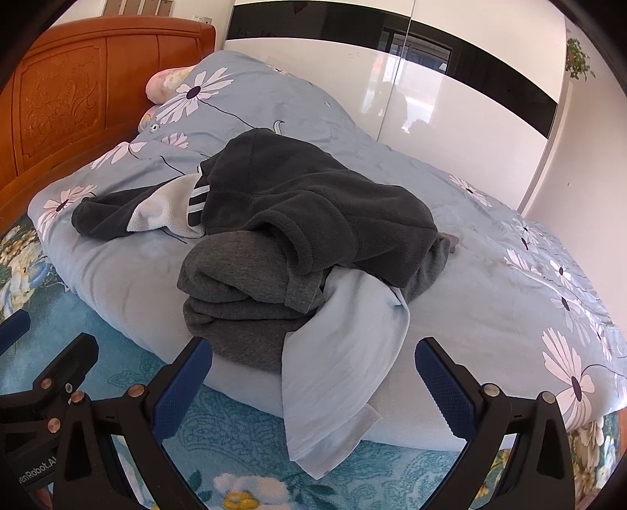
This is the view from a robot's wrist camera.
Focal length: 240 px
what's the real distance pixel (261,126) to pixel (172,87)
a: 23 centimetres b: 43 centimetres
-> b
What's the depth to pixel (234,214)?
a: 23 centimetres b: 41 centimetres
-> a
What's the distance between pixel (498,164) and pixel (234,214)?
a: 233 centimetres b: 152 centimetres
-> b
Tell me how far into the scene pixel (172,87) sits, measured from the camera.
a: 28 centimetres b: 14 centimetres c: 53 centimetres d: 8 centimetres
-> c
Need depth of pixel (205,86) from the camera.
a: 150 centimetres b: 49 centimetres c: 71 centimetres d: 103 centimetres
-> b
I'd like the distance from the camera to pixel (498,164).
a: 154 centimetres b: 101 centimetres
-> b
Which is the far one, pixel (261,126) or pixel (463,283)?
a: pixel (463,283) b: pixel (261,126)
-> b
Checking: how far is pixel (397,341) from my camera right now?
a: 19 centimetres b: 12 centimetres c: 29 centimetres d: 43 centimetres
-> a
